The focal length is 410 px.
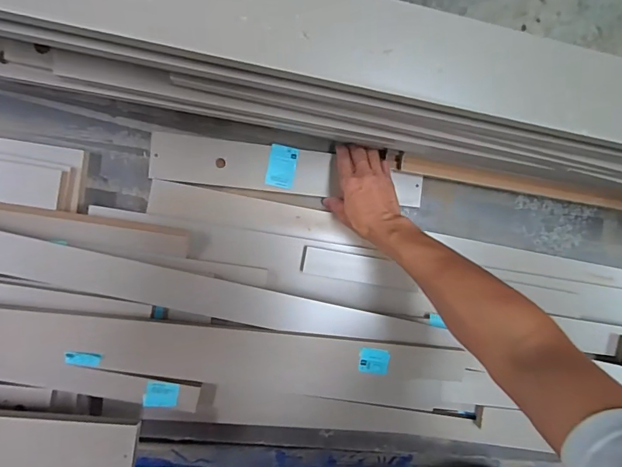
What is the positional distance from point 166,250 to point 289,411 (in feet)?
0.975

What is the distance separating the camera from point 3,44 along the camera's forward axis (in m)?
0.455

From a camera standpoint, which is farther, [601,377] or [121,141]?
[121,141]

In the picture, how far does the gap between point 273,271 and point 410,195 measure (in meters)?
0.244

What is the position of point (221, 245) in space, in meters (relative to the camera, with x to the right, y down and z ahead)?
(-0.127, 0.017, 0.600)

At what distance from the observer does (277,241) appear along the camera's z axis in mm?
608

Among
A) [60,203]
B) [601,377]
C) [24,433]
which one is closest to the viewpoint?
[601,377]

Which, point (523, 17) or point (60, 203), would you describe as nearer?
point (60, 203)

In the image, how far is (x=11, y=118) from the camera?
2.042 ft

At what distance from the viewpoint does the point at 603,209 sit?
672mm

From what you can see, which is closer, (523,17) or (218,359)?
(218,359)

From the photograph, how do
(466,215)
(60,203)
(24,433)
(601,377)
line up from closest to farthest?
1. (601,377)
2. (24,433)
3. (60,203)
4. (466,215)

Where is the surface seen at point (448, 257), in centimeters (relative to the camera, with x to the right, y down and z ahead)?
(14.9, 2.6, 43.7)

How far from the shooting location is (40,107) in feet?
2.003

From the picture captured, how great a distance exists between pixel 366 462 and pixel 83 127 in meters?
0.681

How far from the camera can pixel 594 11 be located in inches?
51.54

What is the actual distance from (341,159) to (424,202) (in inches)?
6.76

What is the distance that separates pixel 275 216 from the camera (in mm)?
615

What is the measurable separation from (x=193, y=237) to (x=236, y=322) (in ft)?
0.428

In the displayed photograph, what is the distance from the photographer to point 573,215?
2.224 feet

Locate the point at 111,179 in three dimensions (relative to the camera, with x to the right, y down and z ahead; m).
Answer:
(-0.286, -0.077, 0.618)

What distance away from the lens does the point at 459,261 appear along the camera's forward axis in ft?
1.417
